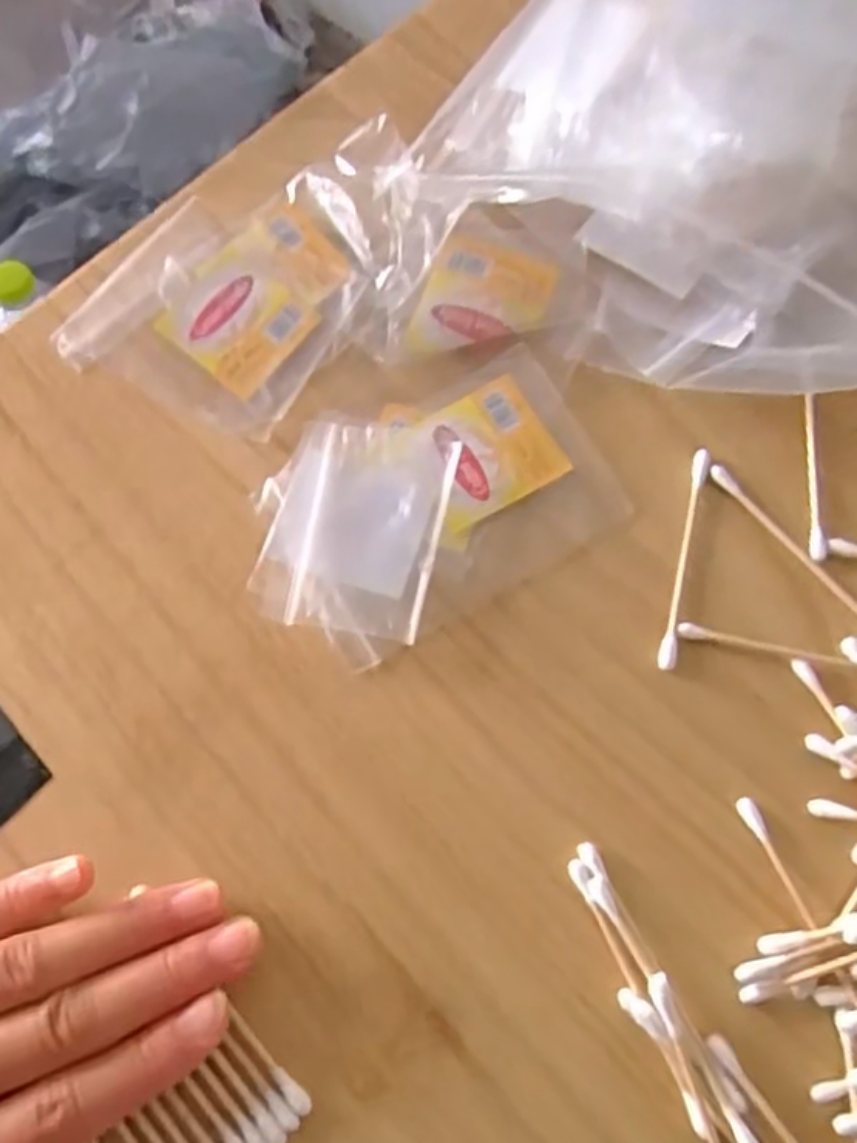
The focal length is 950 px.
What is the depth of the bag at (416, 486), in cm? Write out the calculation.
Opposite edges: (250, 591), (570, 411)
Physical size ≈ 11.1 cm
Apparent size = √((570 - 250)² + (591 - 411)²) = 367 px
Depth = focal length × physical size / apparent size = 950 × 11.1 / 367 = 28.7 cm
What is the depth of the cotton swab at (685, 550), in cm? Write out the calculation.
Opposite edges: (704, 448), (664, 671)
Physical size ≈ 6.8 cm
Apparent size = √((704 - 664)² + (671 - 448)²) = 227 px
Depth = focal length × physical size / apparent size = 950 × 6.8 / 227 = 28.5 cm
